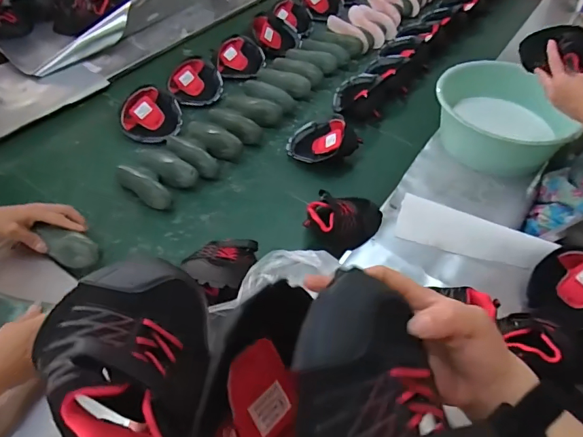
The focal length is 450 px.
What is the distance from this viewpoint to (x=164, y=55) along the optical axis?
4.181 ft

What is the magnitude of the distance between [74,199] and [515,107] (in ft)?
3.239

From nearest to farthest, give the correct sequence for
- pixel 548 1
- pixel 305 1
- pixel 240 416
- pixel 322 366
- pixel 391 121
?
1. pixel 322 366
2. pixel 240 416
3. pixel 391 121
4. pixel 305 1
5. pixel 548 1

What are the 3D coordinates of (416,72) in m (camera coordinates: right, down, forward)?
(0.351, -0.410, 1.254)

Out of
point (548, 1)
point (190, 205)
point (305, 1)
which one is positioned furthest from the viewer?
point (548, 1)

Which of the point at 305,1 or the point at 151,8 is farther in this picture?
the point at 305,1

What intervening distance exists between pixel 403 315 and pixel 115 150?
0.896 metres

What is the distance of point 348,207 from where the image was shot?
85.1cm

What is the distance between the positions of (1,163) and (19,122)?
14.1 centimetres

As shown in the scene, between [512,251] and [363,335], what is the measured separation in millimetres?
626

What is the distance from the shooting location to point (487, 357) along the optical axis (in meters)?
0.298

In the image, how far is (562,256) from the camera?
2.461ft

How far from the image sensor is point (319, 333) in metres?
0.257

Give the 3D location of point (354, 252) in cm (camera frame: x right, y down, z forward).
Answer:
(11.5, 6.3, 81.5)

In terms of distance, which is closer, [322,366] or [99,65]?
[322,366]

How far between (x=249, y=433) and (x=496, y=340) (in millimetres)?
179

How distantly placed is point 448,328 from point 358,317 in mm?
66

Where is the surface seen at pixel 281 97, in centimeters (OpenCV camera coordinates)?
(-2.5, -30.6, 112.4)

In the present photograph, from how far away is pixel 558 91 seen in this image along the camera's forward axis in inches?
31.13

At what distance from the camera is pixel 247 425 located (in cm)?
30.8

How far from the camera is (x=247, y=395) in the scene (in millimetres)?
311

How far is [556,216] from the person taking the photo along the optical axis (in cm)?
87.1
